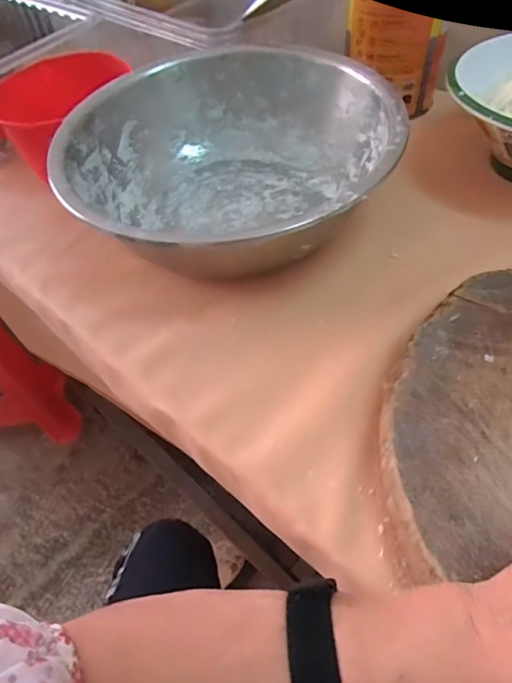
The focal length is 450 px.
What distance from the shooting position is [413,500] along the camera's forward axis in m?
0.283

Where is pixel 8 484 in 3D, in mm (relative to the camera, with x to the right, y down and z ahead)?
(-639, 369, 1170)

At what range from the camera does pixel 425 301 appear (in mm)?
419

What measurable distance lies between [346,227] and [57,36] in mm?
477

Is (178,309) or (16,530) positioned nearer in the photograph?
(178,309)

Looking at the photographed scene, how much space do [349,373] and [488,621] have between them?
20.8 centimetres

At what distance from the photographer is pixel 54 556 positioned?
1.008m

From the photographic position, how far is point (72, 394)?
1.132 m

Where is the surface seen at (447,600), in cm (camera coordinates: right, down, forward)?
(8.8, 11.9, 20.8)

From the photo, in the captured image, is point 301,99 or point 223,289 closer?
point 223,289

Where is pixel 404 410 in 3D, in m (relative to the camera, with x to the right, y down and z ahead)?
(0.104, 0.048, 0.316)

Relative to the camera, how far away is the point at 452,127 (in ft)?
1.963

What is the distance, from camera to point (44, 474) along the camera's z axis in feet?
3.661

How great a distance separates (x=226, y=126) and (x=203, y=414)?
1.323 feet

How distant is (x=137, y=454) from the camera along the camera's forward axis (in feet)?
3.660

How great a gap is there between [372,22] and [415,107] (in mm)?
121

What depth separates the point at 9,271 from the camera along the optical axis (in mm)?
522

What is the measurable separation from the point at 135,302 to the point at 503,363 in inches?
13.30

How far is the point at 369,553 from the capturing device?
30.1 centimetres

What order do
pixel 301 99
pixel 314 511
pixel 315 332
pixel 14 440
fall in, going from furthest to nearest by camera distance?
pixel 14 440
pixel 301 99
pixel 315 332
pixel 314 511

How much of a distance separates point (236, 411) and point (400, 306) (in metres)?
0.180

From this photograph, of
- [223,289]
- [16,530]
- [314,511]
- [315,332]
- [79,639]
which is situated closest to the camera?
[79,639]

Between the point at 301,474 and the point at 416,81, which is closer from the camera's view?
the point at 301,474
